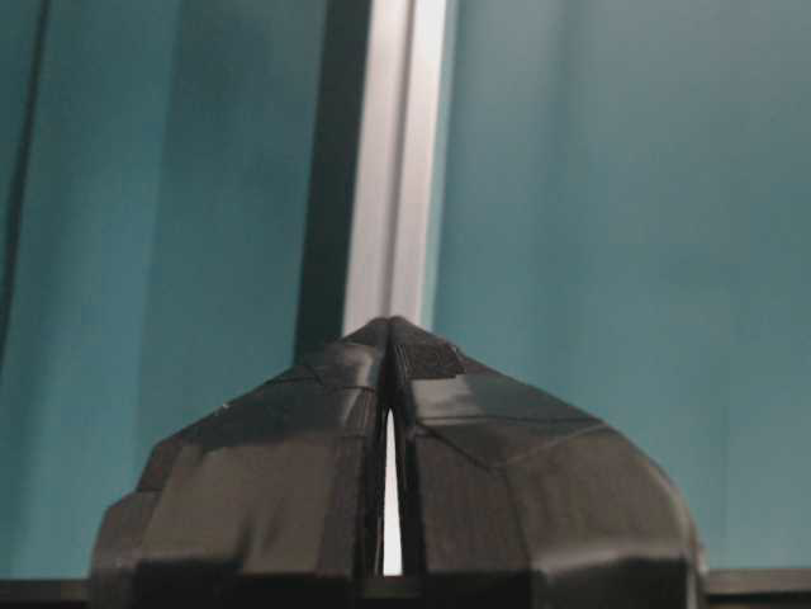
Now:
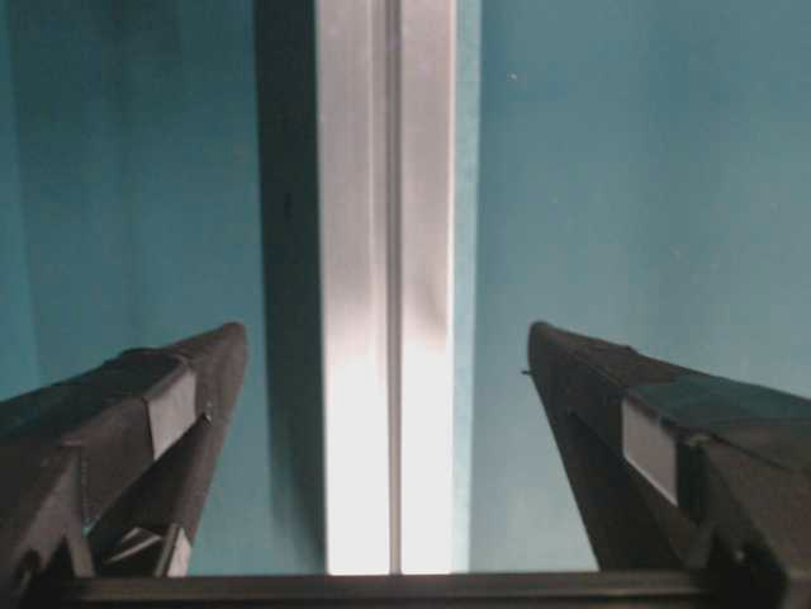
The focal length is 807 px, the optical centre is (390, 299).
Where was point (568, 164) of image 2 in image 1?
[494, 285]
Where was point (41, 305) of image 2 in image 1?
[152, 344]
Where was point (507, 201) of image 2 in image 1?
[457, 304]
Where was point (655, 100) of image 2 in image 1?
[547, 254]
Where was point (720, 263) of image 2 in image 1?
[584, 354]
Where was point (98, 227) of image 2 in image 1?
[199, 298]
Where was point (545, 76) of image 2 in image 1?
[483, 234]
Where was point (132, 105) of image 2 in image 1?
[233, 227]
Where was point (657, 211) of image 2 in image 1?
[546, 319]
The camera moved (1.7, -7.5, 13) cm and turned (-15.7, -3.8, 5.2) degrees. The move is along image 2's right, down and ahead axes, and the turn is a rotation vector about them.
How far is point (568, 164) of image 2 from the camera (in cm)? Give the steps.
Match in image 1: (494, 285)
Lens distortion: small
Corrected for the turn = (494, 285) rotated by (15.7, 3.8, -5.2) degrees = (543, 43)
Disparity in y = 43 − 164 = -121 px
Pixels from centre = 43 − 299 = -256 px
Depth = (focal length × move down − pixels from centre × move ahead) ÷ disparity = (807 × (-7.5) − (-256) × 13) ÷ (-121) = (-6052.5 − (-3328)) ÷ (-121) = -2724.5 ÷ (-121) = 22.5 cm
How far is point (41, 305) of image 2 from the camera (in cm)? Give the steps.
Match in image 1: (152, 344)
Lens distortion: small
Corrected for the turn = (152, 344) rotated by (15.7, 3.8, -5.2) degrees = (200, 141)
Disparity in y = 141 − 305 = -164 px
Pixels from centre = 141 − 299 = -158 px
Depth = (focal length × move down − pixels from centre × move ahead) ÷ disparity = (807 × (-7.5) − (-158) × 13) ÷ (-164) = (-6052.5 − (-2054)) ÷ (-164) = -3998.5 ÷ (-164) = 24.4 cm
